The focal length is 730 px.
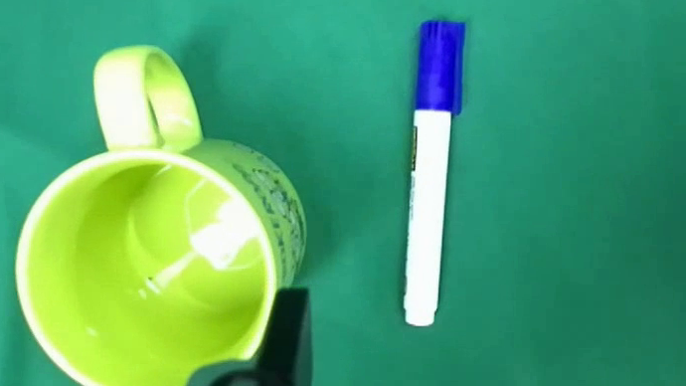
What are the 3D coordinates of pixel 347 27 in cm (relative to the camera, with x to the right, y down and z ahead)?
(0.2, -7.0, 31.6)

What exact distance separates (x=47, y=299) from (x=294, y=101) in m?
0.130

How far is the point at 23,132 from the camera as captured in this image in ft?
1.095

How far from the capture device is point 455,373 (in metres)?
0.334

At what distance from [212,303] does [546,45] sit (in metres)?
0.183

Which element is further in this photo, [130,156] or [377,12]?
[377,12]

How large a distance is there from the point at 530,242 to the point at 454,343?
0.191 feet

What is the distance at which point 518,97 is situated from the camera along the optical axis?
1.030ft

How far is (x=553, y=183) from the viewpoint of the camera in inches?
12.50

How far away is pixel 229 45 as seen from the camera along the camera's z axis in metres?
0.321

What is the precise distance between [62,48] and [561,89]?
0.711 feet

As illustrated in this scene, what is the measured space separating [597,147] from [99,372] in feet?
0.724

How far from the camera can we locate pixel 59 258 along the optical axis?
0.266m

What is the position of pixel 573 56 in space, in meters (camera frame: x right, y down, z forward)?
(0.098, -0.058, 0.310)

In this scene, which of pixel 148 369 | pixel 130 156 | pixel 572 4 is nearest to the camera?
pixel 130 156

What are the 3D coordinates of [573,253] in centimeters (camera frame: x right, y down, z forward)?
(10.3, 2.7, 32.1)

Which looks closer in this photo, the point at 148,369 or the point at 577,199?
the point at 148,369

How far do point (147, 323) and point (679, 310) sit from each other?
0.233m

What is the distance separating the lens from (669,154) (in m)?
0.312

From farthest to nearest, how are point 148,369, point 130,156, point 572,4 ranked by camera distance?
point 572,4, point 148,369, point 130,156

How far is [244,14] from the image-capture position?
1.047 feet

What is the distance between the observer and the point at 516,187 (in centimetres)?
31.9

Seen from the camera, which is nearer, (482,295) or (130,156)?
(130,156)
